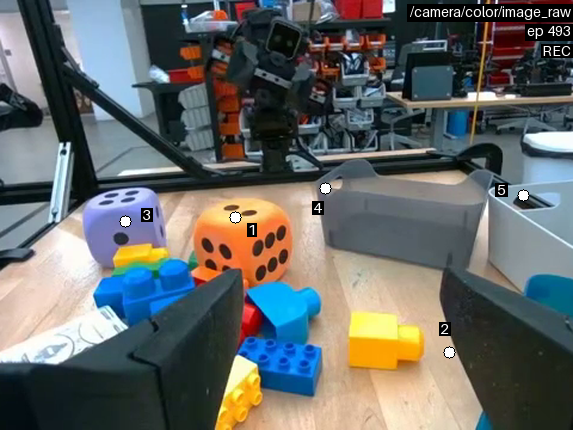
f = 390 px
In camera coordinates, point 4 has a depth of 469 millimeters.
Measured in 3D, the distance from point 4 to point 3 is 237 millimeters.
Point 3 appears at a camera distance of 459 millimeters.
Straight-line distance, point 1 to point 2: 231 millimeters.
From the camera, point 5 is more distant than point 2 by 120 millimeters.
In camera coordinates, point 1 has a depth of 394 millimeters.
